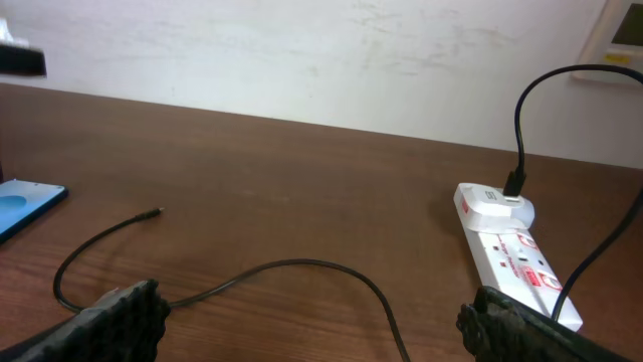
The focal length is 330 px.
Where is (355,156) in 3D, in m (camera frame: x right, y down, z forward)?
(0.059, -0.038, 0.526)

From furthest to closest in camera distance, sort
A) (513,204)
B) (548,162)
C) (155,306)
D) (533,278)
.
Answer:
1. (548,162)
2. (513,204)
3. (533,278)
4. (155,306)

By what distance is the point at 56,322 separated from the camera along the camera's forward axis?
24.5 cm

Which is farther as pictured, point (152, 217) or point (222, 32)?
point (222, 32)

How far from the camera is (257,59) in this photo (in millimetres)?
572

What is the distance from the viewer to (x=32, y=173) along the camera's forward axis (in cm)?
40.5

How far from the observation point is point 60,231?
1.068ft

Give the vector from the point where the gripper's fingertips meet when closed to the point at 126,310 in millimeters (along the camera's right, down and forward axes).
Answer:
(-46, -4, -17)

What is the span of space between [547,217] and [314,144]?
1.145 ft

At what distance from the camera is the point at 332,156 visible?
1.701 feet

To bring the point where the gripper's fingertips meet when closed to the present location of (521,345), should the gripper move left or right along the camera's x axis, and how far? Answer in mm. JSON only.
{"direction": "right", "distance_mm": 45}

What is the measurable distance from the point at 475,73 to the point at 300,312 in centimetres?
48.1

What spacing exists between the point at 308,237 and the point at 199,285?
0.12 metres

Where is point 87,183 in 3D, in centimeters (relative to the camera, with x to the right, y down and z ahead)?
(-28.3, 0.4, 39.7)

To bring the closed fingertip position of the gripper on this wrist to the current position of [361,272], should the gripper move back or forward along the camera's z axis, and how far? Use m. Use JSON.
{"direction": "forward", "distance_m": 0.222}

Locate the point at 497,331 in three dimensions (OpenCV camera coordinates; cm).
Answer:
(4.5, 3.8, 8.1)

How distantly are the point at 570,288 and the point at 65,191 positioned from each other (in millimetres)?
540

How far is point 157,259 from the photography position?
30.7 centimetres

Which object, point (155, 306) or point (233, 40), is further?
point (233, 40)

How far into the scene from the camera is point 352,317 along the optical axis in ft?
0.90

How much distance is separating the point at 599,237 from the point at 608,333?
0.17 meters

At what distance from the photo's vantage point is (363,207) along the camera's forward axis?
16.07 inches

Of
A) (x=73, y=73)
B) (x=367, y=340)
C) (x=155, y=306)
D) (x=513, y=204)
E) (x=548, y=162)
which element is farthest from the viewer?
(x=73, y=73)

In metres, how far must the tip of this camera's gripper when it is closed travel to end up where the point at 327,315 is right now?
0.19

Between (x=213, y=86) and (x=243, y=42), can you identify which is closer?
(x=243, y=42)

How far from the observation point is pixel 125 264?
29.7 centimetres

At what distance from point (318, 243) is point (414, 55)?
0.37 meters
